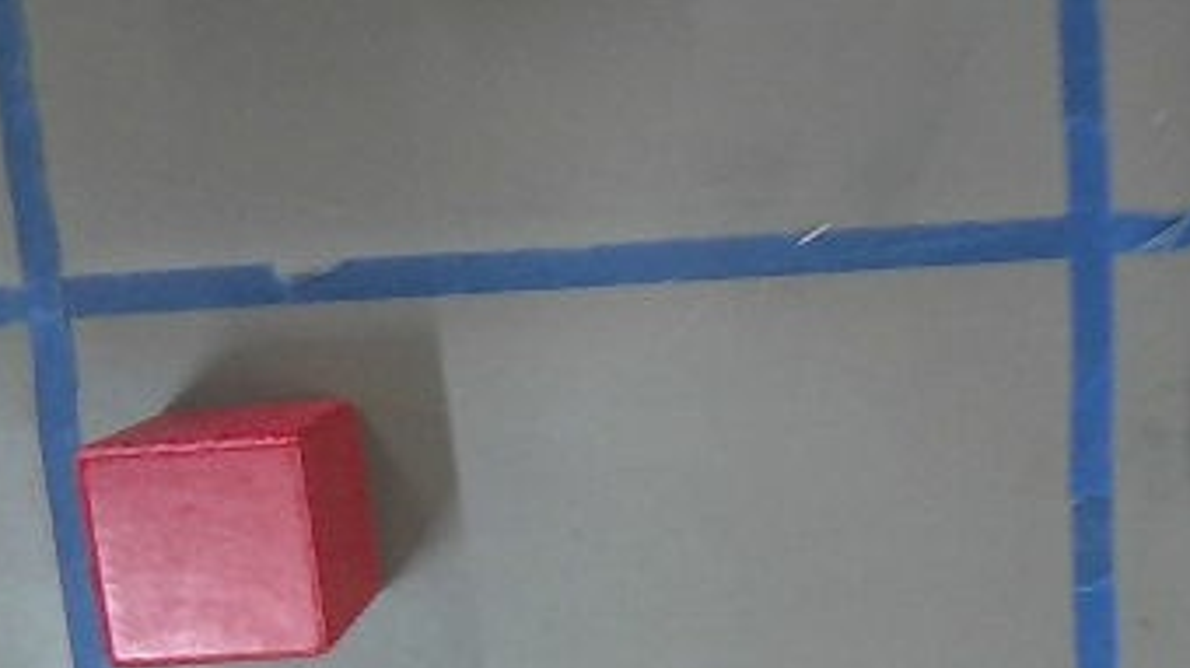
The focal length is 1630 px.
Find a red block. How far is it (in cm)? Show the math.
Pixel: (232, 533)
Edges: (93, 549), (371, 522)
Apparent span = √((371 - 93)² + (549 - 522)²) = 279 px
True span ≈ 6.3 cm
Depth = focal length × true span / apparent span = 1630 × 6.3 / 279 = 36.8 cm
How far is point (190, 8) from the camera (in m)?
0.369
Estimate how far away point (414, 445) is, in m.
0.390
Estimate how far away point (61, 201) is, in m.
0.378
